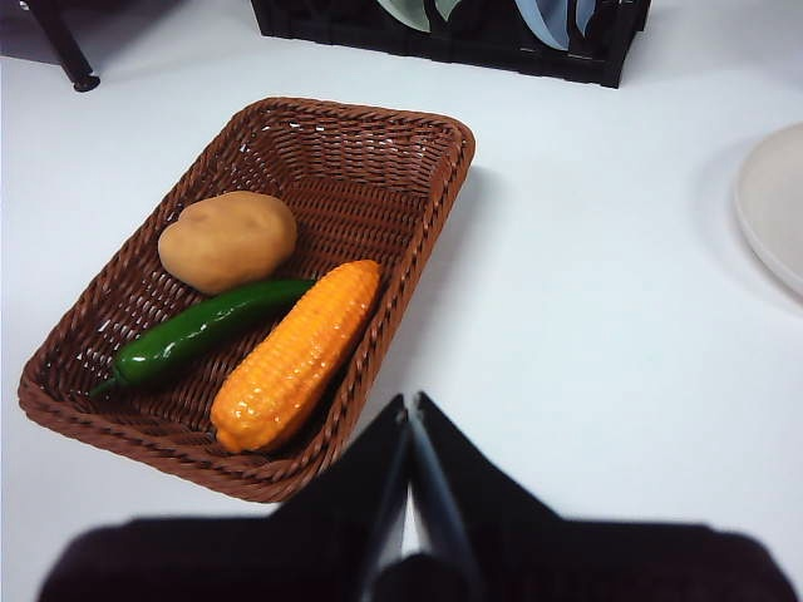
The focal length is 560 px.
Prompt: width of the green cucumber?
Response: About 2.8 centimeters.

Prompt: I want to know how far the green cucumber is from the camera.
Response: About 34.9 centimeters.

